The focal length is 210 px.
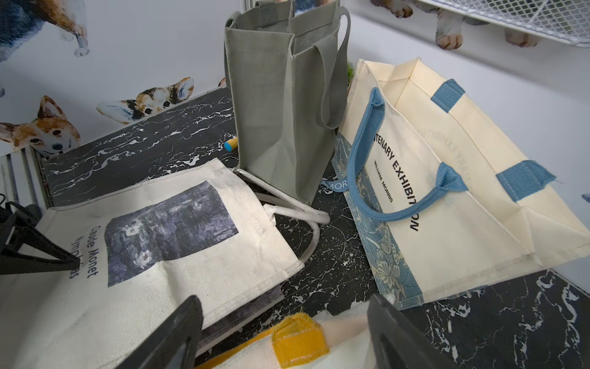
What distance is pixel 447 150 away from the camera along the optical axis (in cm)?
33.1

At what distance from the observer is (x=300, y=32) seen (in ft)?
1.228

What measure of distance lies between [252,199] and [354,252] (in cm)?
23.7

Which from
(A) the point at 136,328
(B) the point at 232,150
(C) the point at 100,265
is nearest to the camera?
(A) the point at 136,328

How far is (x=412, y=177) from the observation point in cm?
28.1

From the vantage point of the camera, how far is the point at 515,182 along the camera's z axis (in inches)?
9.96

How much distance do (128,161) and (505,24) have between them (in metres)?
0.743

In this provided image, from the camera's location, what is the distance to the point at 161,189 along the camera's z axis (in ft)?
1.220

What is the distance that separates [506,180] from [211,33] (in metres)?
0.800

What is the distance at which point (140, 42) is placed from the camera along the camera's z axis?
0.564 metres

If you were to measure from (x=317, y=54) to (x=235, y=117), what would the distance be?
6.81 inches

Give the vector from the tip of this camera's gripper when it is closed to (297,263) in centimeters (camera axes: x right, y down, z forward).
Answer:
(1.4, 4.3, 17.6)

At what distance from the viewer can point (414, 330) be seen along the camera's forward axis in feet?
0.226

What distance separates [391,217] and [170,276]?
300 mm

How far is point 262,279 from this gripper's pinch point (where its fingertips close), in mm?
174

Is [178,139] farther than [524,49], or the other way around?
[178,139]

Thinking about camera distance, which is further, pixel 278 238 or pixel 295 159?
pixel 295 159

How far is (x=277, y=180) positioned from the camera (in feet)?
1.555

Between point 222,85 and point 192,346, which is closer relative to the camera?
point 192,346

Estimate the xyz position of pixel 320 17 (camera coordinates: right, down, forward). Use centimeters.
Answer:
(6.1, -28.2, 36.9)

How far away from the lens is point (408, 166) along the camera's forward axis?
11.24 inches

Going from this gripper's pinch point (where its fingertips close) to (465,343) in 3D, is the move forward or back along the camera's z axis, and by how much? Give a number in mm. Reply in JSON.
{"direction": "back", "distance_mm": 34}

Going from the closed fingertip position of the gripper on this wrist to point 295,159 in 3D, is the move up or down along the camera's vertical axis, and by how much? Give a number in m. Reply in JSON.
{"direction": "up", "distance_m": 0.096}

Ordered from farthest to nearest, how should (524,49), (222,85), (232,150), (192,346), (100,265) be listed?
1. (222,85)
2. (232,150)
3. (524,49)
4. (100,265)
5. (192,346)

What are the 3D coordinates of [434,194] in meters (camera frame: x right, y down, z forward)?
(0.171, 0.008, 0.239)

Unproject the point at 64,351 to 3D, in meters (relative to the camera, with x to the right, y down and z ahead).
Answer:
(-0.212, 0.146, 0.196)

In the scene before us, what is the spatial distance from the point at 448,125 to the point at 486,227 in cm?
19.3
